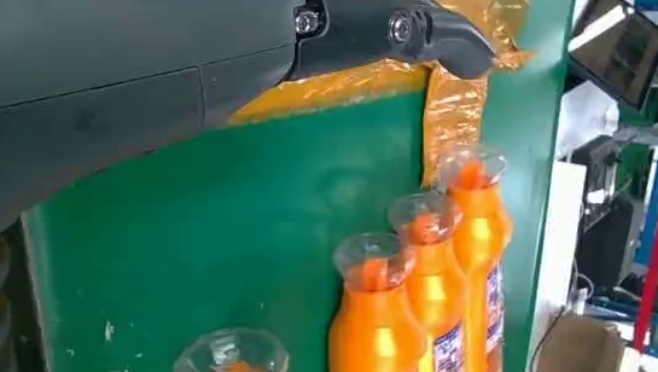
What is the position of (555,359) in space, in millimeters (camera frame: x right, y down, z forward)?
(448, 342, 989)

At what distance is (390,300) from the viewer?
0.380m

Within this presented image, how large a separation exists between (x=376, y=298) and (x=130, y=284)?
17.7 cm

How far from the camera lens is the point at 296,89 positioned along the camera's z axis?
1.117ft

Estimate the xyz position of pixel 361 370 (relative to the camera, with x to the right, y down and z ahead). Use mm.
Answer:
(24, 135, 379)

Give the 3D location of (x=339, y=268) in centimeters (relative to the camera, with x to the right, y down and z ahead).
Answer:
(0.9, 6.2, 39.0)

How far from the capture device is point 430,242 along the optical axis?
416 millimetres

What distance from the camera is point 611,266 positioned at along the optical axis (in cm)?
111.8

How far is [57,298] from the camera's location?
238 mm

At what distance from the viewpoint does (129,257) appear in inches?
10.37

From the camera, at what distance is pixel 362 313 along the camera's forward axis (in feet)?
1.247

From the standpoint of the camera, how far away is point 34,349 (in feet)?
0.776

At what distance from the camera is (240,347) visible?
11.89 inches
